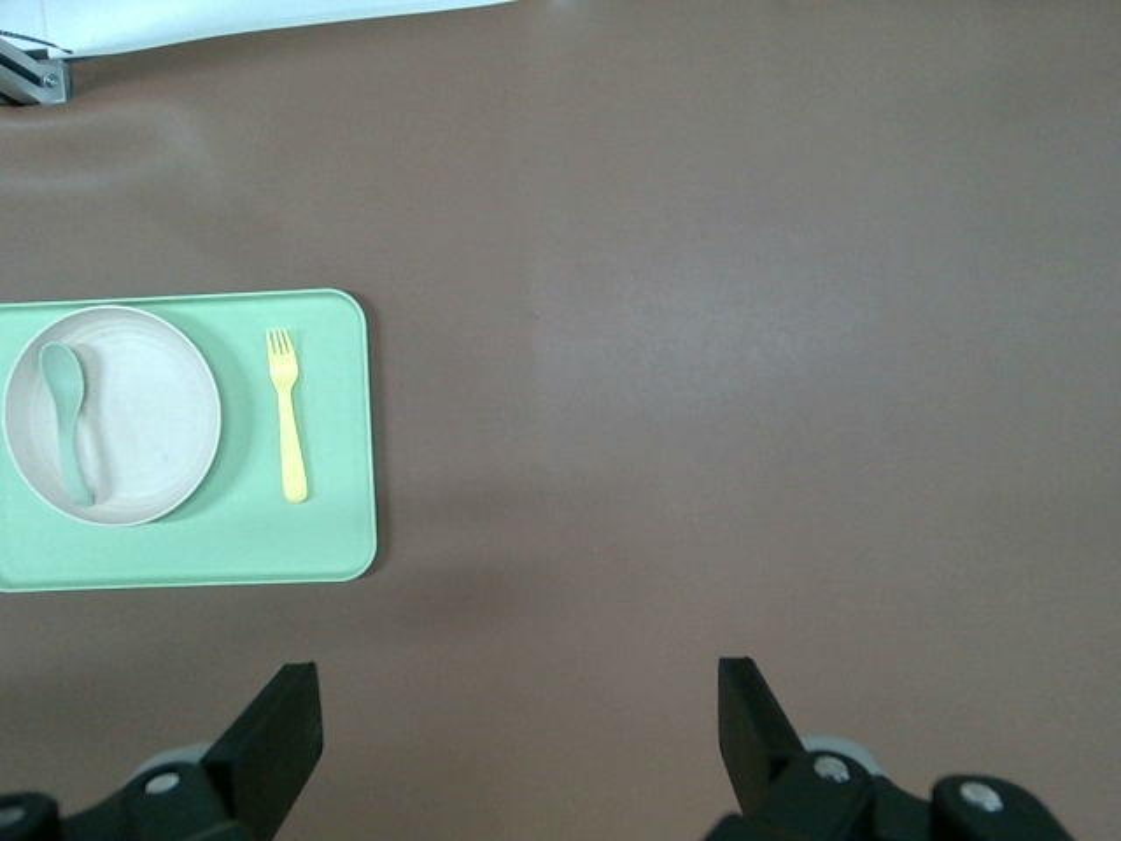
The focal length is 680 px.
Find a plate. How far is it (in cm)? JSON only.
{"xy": [149, 421], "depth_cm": 62.0}
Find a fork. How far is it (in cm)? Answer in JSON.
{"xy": [282, 354], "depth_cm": 61.6}
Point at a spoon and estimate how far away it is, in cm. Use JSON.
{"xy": [60, 367], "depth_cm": 61.3}
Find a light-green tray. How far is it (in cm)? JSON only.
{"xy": [235, 533], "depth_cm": 62.1}
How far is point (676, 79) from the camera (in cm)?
60.0
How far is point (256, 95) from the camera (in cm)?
61.2
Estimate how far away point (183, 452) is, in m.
0.620
